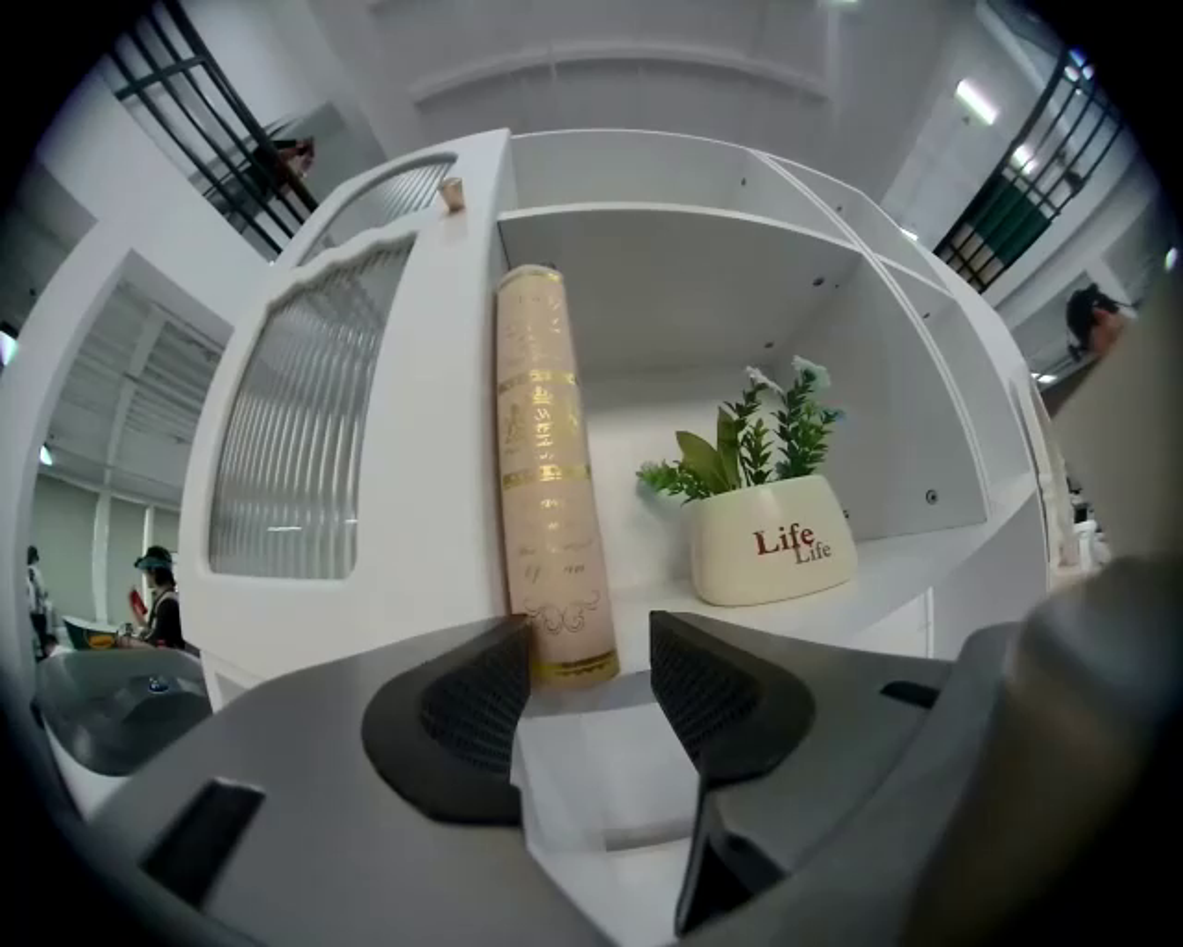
**width of the book?**
3.9 centimeters

**Estimate the distance from the camera to the book.**
10.9 centimeters

